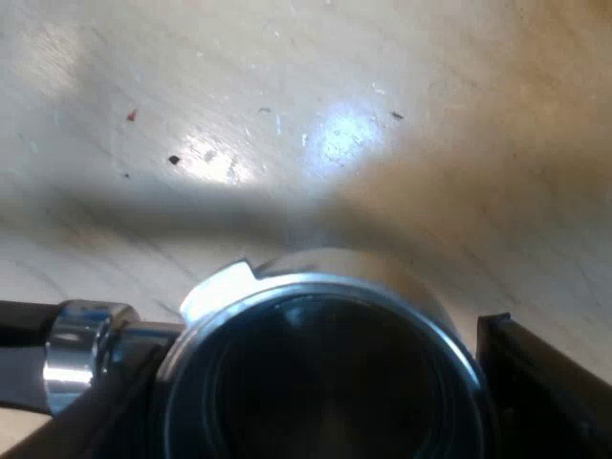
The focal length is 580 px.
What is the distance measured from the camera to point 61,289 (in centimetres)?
24.1

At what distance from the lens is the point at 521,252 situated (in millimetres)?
205

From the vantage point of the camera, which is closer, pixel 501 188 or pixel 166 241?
pixel 501 188

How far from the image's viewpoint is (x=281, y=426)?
0.422ft

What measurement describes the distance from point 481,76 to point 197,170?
0.105m

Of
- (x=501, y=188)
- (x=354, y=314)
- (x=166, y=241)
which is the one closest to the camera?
(x=354, y=314)

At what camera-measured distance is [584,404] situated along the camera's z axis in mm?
77

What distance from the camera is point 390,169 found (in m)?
0.205

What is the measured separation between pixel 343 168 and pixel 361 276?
11.3cm

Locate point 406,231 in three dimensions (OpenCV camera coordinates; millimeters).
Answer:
(33, -3, 210)

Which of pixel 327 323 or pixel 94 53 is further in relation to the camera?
pixel 94 53

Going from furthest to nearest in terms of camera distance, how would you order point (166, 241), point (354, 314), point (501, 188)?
1. point (166, 241)
2. point (501, 188)
3. point (354, 314)

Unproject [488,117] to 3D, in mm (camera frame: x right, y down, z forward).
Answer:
(58, -41, 195)

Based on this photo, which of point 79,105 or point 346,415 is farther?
point 79,105

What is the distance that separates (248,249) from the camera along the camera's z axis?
0.222m

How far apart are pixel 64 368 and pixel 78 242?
0.381 ft

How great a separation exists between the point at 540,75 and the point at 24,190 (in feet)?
0.640

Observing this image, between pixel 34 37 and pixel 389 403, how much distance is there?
185 mm

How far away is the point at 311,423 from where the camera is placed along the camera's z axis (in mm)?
130

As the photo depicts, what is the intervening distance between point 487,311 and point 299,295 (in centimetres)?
12.3

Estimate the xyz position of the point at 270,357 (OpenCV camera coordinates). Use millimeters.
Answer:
(-10, 25, 126)

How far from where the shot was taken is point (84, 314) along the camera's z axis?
0.445ft

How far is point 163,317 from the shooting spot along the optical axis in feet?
0.774
